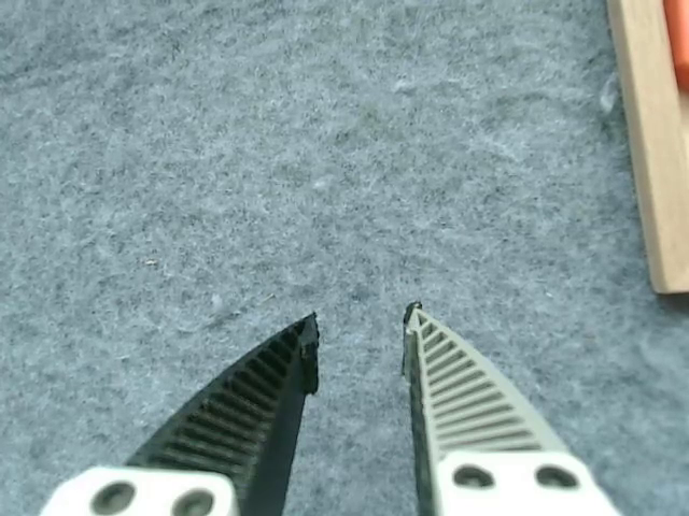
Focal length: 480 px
If I'm looking through this camera, how far away is the surface at (284, 311)? Spell it out. Answer: fifteen centimetres
How far into the scene is the surface at (402, 391), counting from the camera? Spell it out. Answer: fourteen centimetres
So how far away from us is the surface at (112, 46) in this picture? Spell it out. Answer: seventeen centimetres
Tell me the distance from the viewpoint to the surface at (144, 301). Spell it out. Answer: sixteen centimetres
